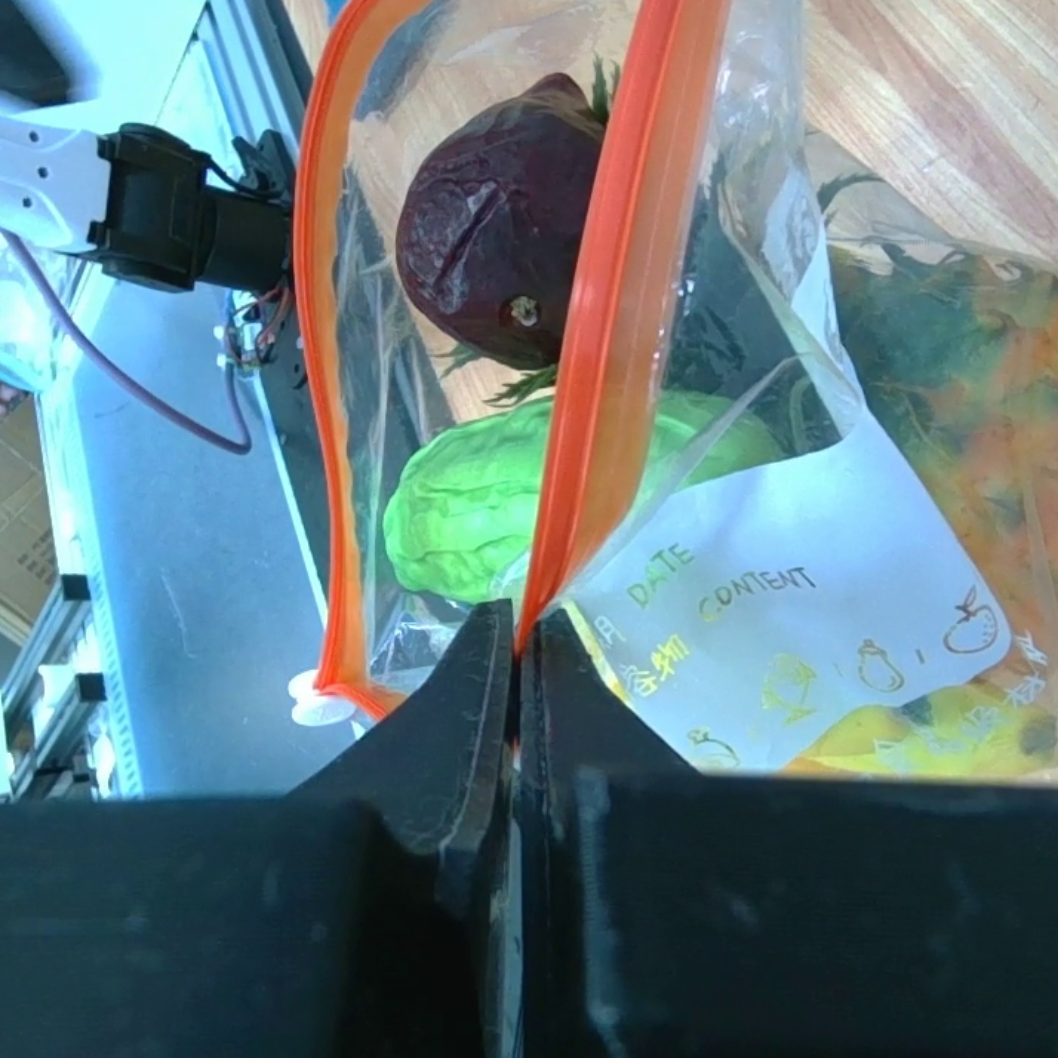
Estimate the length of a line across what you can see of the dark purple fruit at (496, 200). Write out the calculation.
Actual size ≈ 4.7 cm
Endpoints: (467, 344), (518, 97)
Size in the image = √((518 − 467)² + (344 − 97)²) = 252 px
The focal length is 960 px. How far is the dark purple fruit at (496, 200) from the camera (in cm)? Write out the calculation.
Depth = focal length × actual size / size in the image = 960 × 4.7 / 252 = 17.9 cm
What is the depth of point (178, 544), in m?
0.793
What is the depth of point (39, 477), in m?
1.236
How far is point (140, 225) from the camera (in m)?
0.556
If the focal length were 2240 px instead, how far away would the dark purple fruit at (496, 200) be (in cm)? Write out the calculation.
Depth = focal length × actual size / size in the image = 2240 × 4.7 / 252 = 41.8 cm
